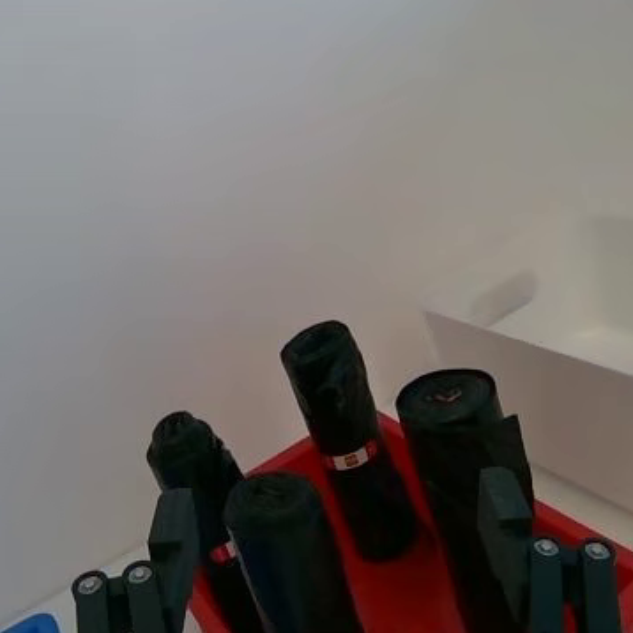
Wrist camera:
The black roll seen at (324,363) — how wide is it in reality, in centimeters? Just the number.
3.6

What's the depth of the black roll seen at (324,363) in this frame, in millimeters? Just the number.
392

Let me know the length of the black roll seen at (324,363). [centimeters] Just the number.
15.9

